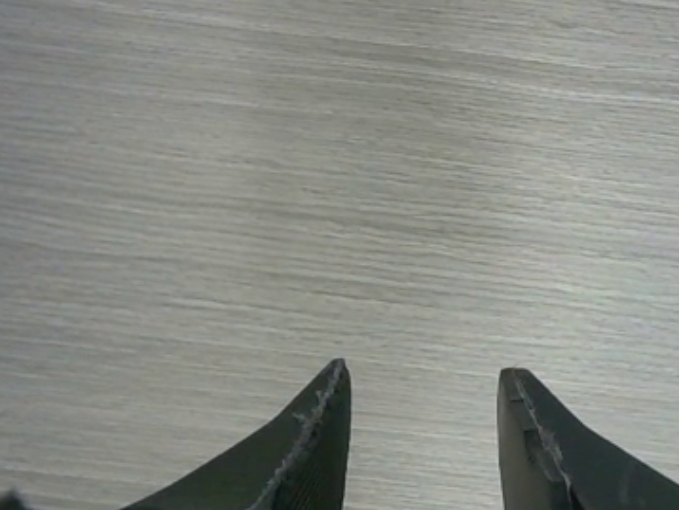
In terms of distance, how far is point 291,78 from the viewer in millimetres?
300

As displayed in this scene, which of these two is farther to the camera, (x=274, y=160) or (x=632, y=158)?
(x=274, y=160)

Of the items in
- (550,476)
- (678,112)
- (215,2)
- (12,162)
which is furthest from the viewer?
(12,162)

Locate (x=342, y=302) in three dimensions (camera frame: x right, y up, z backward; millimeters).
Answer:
(2, -20, -310)

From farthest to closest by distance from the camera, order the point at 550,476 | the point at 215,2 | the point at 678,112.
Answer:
the point at 215,2 → the point at 678,112 → the point at 550,476

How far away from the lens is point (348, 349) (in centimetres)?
31.3

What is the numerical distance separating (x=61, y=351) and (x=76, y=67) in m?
0.118

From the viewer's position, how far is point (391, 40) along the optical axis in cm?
29.1

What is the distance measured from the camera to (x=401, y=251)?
303mm

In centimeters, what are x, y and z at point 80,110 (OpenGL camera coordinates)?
(-10.2, 5.7, -31.6)

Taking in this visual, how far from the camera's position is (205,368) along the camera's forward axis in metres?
0.325

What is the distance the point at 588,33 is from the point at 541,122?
0.038 metres

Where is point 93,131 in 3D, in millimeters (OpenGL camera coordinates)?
(-97, 49, -317)

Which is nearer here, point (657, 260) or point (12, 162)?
point (657, 260)

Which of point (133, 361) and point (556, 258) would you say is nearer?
point (556, 258)

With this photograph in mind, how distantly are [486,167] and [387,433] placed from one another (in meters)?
0.119

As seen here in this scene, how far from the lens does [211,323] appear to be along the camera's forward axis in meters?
0.321

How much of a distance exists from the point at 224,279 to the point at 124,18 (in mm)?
109

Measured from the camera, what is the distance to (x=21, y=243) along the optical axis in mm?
329

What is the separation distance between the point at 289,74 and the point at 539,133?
3.96 inches

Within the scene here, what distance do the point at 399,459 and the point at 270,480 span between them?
0.781 feet

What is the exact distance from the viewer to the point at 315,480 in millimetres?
99

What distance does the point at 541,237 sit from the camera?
0.961ft
